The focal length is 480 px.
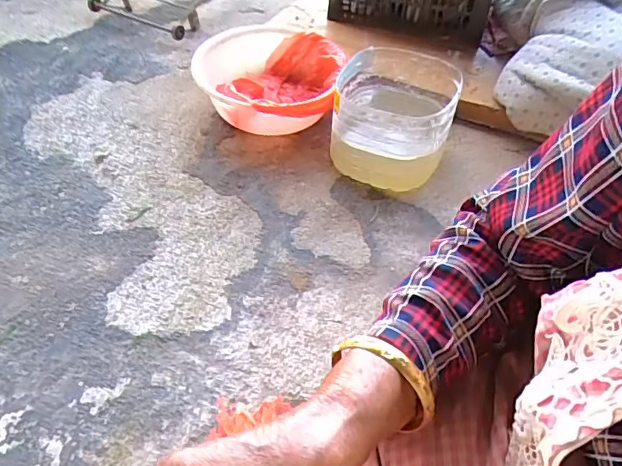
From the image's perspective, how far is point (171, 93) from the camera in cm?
126.3

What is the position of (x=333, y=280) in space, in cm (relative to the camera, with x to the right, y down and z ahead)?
(4.2, 8.9, 91.1)

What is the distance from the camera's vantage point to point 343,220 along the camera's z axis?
1008mm

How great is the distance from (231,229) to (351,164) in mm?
301

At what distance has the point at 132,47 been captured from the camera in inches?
55.53

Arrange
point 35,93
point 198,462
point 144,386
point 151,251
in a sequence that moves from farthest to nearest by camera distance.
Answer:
point 35,93 → point 151,251 → point 144,386 → point 198,462

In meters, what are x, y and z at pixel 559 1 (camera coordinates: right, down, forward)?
(0.586, -0.544, 1.139)

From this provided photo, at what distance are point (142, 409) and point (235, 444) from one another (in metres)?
0.595

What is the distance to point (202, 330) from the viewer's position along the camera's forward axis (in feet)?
2.703

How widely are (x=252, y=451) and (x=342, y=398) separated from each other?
0.050 m

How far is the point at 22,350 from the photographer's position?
2.583 ft

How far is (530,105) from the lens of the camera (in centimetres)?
107.3

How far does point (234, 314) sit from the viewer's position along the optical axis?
84.7 cm

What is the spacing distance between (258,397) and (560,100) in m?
0.868

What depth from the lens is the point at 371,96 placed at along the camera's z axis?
110.8 centimetres

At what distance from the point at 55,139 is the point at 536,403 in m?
1.179

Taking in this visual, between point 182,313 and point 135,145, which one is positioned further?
point 135,145

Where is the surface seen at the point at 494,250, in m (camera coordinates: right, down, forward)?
(0.124, 0.012, 0.327)

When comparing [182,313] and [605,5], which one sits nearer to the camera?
[182,313]

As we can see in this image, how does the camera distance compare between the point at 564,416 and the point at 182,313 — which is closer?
the point at 564,416

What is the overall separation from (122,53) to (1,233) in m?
0.691

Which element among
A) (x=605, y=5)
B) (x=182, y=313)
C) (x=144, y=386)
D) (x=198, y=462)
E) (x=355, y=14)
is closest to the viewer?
(x=198, y=462)

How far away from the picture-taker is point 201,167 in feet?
3.579
